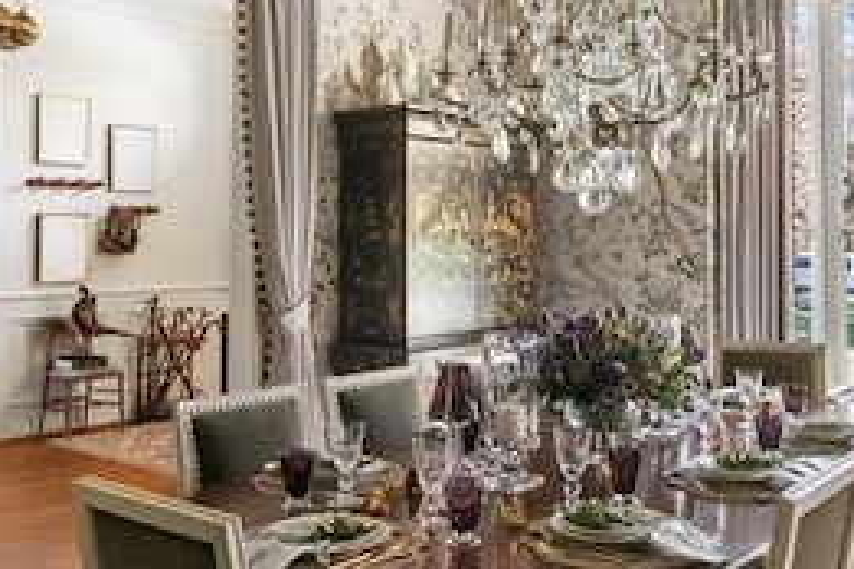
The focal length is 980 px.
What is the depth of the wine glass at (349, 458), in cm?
240.6
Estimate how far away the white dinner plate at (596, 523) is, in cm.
194.9
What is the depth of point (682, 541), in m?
1.932
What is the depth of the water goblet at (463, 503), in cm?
200.2
